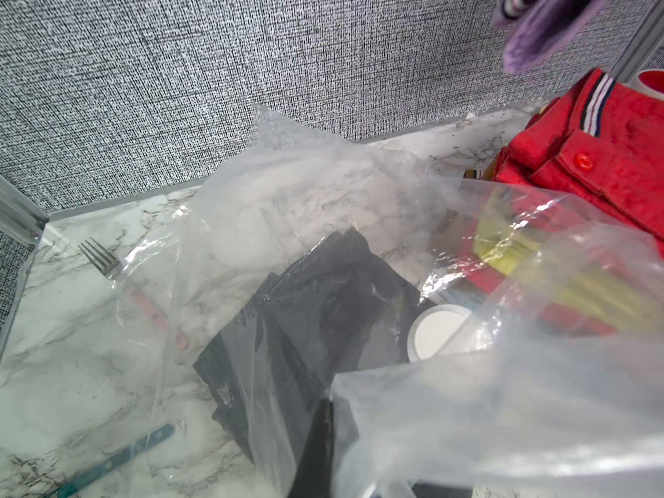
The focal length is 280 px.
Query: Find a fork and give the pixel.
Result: <101, 258>
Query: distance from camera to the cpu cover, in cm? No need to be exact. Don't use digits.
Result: not visible
